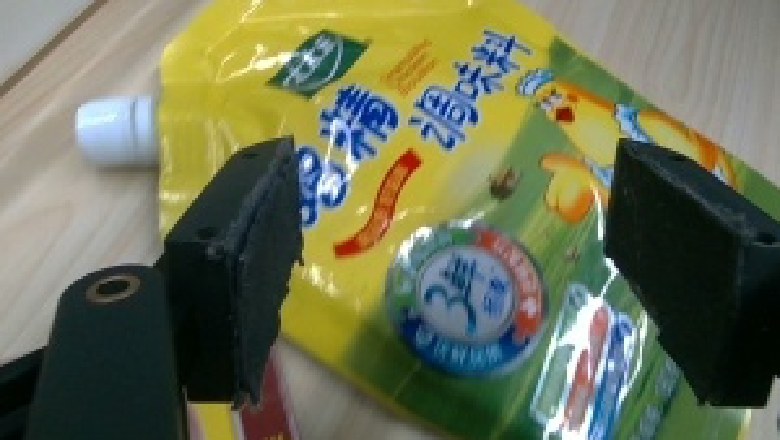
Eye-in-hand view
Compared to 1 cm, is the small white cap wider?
yes
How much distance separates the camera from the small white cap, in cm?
Around 16.1 cm.
